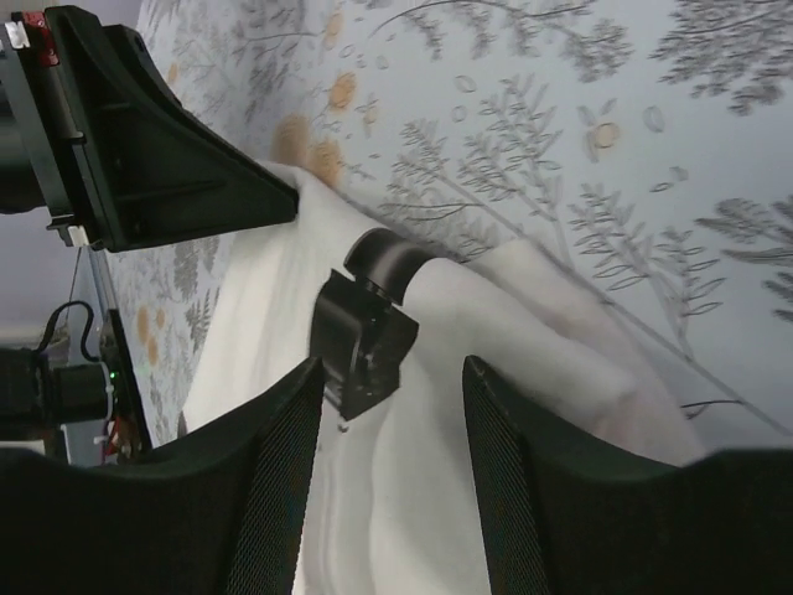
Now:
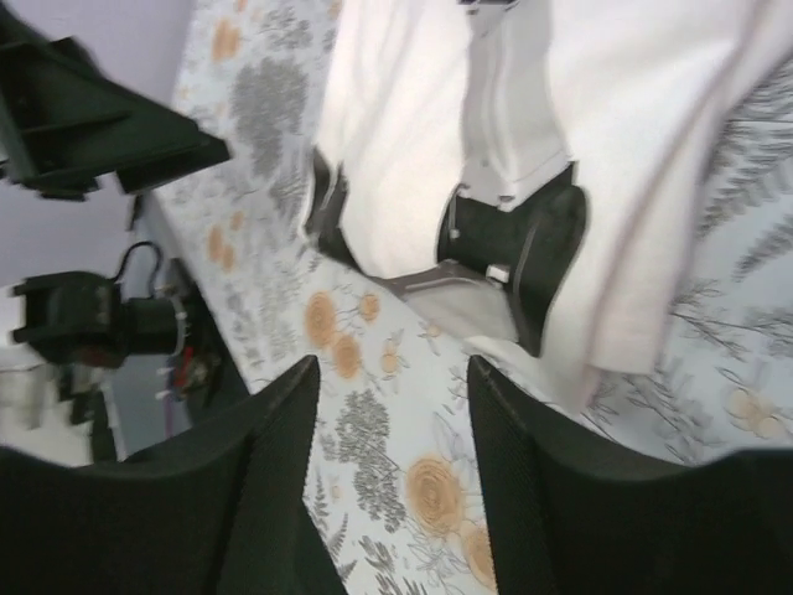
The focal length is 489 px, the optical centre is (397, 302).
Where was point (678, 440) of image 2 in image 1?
out of view
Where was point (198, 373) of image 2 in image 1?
[125, 450]
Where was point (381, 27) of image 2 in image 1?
[268, 266]
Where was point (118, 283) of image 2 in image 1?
[45, 352]
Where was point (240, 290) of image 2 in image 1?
[161, 392]
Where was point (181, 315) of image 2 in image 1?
[110, 388]
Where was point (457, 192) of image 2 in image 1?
hidden
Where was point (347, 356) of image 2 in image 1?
hidden
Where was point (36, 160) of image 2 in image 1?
moved
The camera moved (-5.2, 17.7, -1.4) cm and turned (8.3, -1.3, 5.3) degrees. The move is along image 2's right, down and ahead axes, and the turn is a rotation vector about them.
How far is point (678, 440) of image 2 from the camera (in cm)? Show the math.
Same point in image 1: out of view, so can't triangulate
Estimated depth ≈ 17.0 cm
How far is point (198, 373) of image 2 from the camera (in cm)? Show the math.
Same point in image 1: (125, 450)
Lens distortion: small
Corrected for the turn = (125, 450) rotated by (-8.3, 1.3, -5.3) degrees = (142, 555)
Disparity in y = 555 − 373 = 182 px
Pixels from centre = 555 − 302 = 253 px
Depth = (focal length × move down − pixels from centre × move ahead) / disparity = (489 × 17.7 − 253 × (-1.4)) / 182 = (8655.3 − (-354.2)) / 182 = 9009.5 / 182 = 49.5 cm
